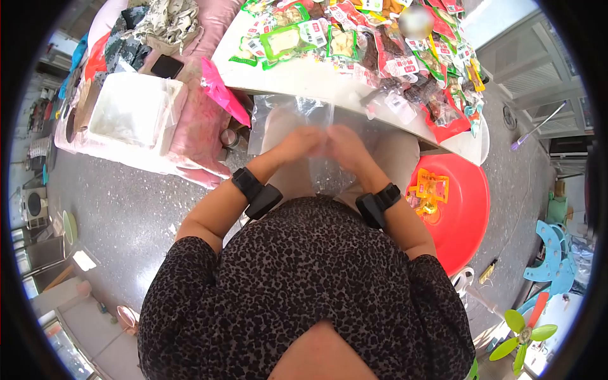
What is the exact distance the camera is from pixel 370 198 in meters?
0.34

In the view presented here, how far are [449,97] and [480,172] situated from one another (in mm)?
650

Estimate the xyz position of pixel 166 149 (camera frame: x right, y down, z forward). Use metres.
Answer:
(-0.376, -0.111, 0.420)

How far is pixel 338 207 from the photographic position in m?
0.41

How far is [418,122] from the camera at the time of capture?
37.5 cm

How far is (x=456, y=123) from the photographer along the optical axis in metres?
0.34

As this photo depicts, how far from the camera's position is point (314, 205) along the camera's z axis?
1.320ft

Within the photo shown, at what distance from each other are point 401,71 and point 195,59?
57.0 centimetres

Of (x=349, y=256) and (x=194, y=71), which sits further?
(x=194, y=71)

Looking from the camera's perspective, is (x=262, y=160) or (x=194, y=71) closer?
(x=262, y=160)

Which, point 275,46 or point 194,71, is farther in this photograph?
point 194,71

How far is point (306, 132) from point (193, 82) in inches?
15.31

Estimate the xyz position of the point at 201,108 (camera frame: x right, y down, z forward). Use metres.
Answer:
(-0.311, -0.245, 0.485)

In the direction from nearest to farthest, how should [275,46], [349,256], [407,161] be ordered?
[349,256] < [275,46] < [407,161]

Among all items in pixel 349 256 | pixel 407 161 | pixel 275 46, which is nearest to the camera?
pixel 349 256

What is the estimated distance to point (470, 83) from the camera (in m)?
0.35

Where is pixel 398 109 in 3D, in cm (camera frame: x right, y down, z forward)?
(21.0, -18.1, 37.1)

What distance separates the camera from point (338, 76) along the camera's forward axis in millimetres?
374

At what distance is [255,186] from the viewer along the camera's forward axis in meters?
0.33

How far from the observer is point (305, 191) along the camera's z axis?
17.90 inches

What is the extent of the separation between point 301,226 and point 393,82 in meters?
0.35

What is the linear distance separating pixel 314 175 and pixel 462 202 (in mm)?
870

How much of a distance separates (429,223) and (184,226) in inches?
42.49
